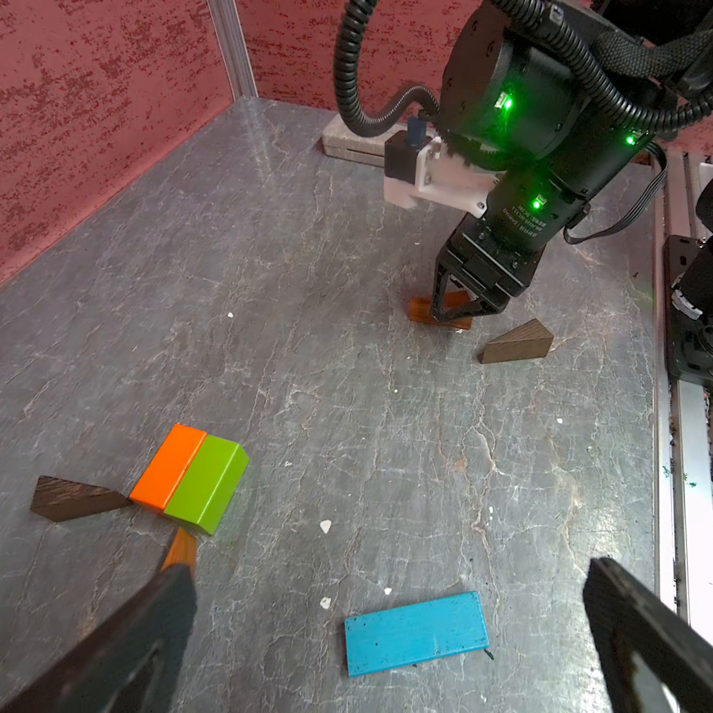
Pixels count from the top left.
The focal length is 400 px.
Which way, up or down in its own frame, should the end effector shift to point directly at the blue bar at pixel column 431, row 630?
down

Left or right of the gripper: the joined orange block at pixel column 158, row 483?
left

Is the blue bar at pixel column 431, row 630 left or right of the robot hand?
right

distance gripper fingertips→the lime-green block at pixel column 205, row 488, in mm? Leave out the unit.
247

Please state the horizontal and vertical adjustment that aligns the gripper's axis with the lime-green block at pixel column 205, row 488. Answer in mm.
left: 136; down: 129

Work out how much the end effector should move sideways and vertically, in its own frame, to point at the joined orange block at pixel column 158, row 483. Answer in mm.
left: 172; down: 128

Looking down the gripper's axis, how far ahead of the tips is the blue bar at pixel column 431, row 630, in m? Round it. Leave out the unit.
0.09

